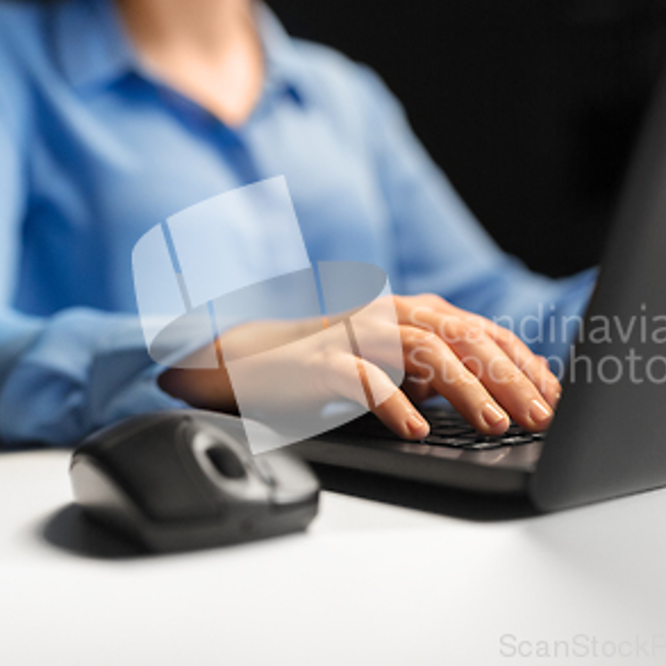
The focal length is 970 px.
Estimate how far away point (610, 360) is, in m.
0.346
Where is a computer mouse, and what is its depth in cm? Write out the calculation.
Pixel: (189, 483)
Edge pixels: (71, 469), (317, 498)
Size in the image = √((317 - 71)² + (498 - 469)²) = 248 px
Physical size ≈ 9.0 cm
Distance = focal length × physical size / size in the image = 970 × 9.0 / 248 = 35.2 cm
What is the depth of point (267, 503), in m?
0.357
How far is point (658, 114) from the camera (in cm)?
32.8
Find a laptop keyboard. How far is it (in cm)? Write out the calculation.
Pixel: (455, 433)
Edge pixels: (358, 421), (539, 439)
Size in the image = √((539 - 358)² + (439 - 421)²) = 182 px
Physical size ≈ 8.9 cm
Distance = focal length × physical size / size in the image = 970 × 8.9 / 182 = 47.4 cm
